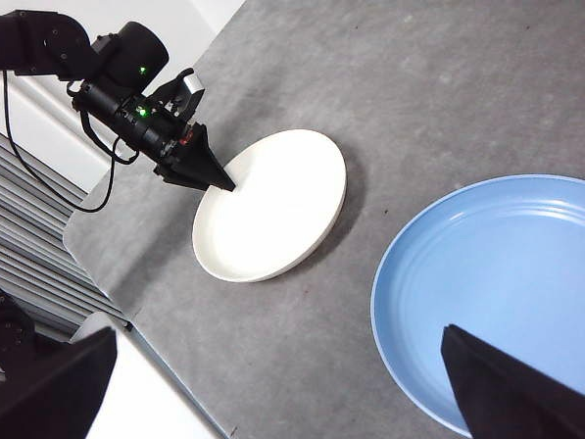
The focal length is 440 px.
distance from camera to the blue plate at (488,262)? Answer in centimetres. 33.9 cm
Looking at the image, does the white plate at (255,230) sit to the right of the end effector? True or false? false
How far into the scene is the white plate at (255,230), counting from the camera? Answer in centimetres. 49.7 cm
The blue plate at (488,262) is on the left or the right of the end effector? right
